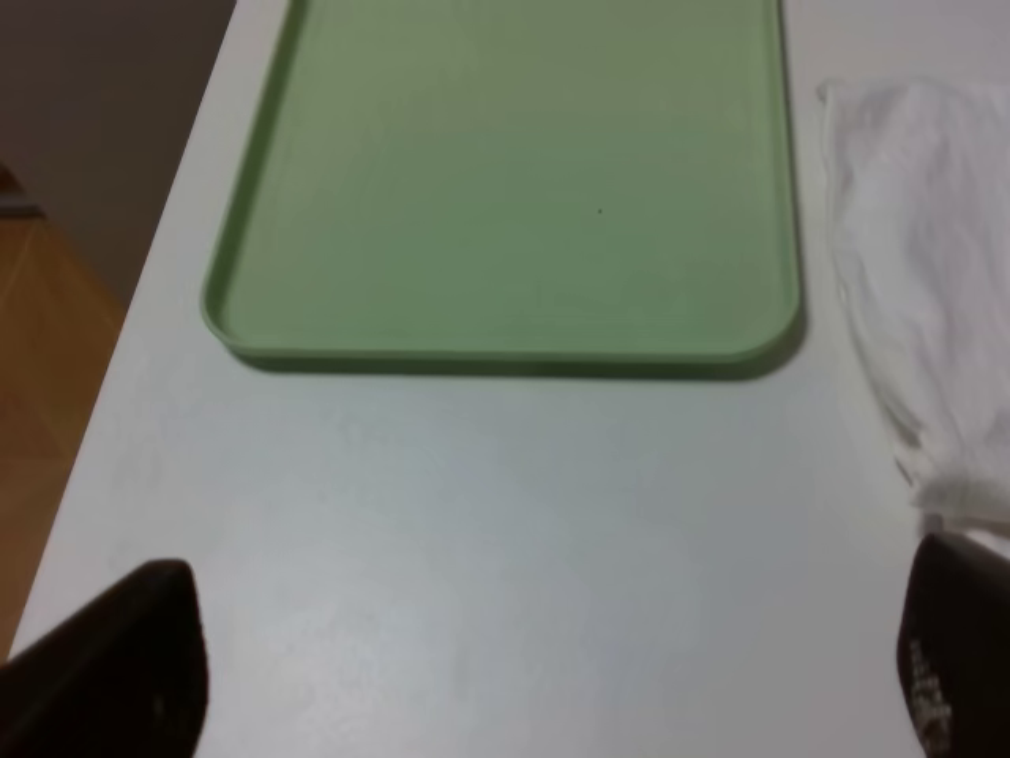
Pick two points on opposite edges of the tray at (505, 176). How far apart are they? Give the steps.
True size ≈ 25.4 cm
Opposite edges: (237, 188), (793, 188)
Apparent size = 793 - 237 = 556 px
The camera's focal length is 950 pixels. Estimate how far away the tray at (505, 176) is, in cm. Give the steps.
Distance = focal length × true size / apparent size = 950 × 25.4 / 556 = 43.4 cm
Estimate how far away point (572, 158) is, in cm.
44.6
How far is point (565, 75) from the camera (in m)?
0.473
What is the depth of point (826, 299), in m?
0.390
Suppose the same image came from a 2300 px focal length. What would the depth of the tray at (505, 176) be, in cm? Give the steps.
Distance = focal length × true size / apparent size = 2300 × 25.4 / 556 = 105.1 cm
